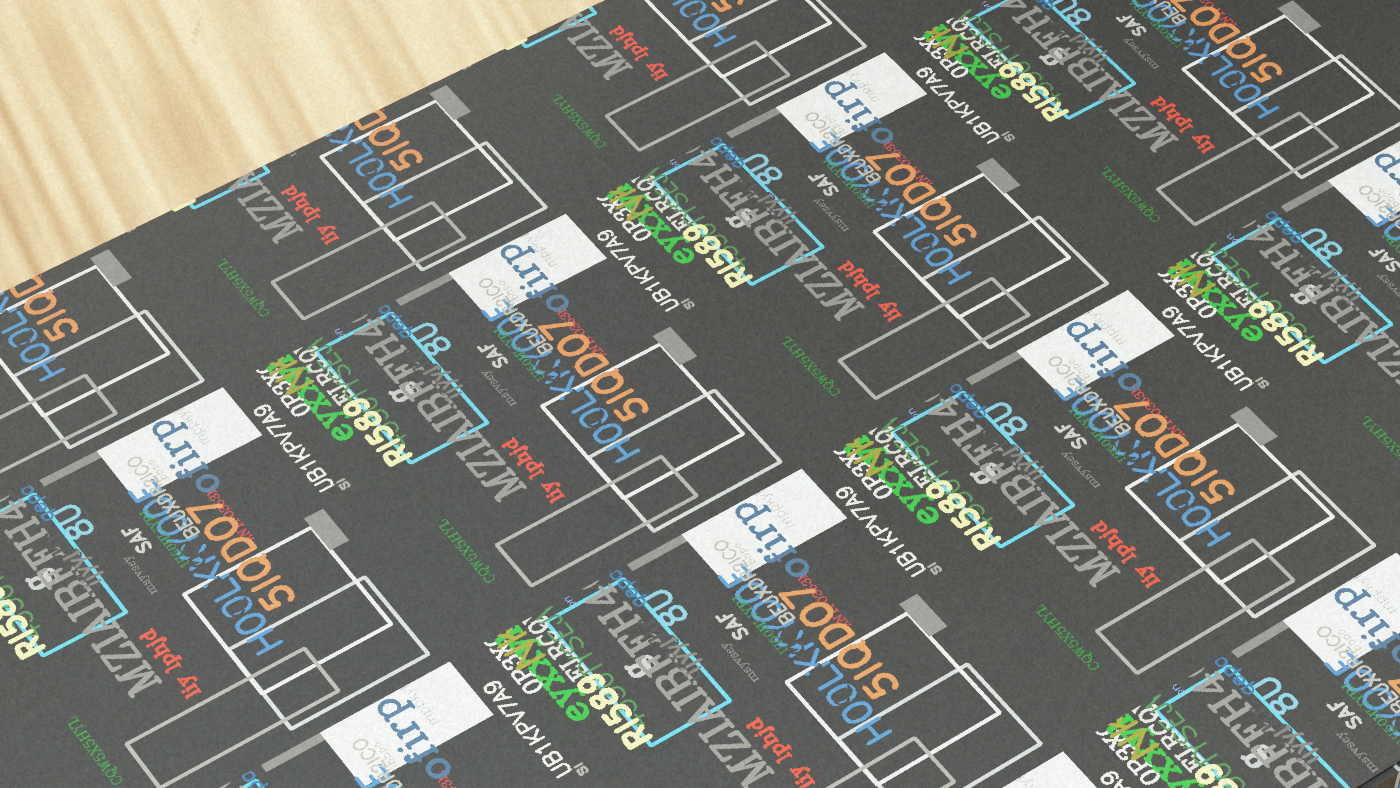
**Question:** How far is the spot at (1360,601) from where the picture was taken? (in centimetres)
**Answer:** 54.0 cm

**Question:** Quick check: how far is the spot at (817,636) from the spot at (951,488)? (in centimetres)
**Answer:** 3.0 cm

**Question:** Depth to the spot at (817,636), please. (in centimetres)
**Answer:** 53.5 cm

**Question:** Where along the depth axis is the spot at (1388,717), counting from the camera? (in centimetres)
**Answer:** 52.8 cm

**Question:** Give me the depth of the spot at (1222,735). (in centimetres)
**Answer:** 52.6 cm

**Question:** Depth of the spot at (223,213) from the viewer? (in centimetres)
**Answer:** 58.0 cm

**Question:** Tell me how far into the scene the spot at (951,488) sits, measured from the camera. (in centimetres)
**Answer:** 55.1 cm

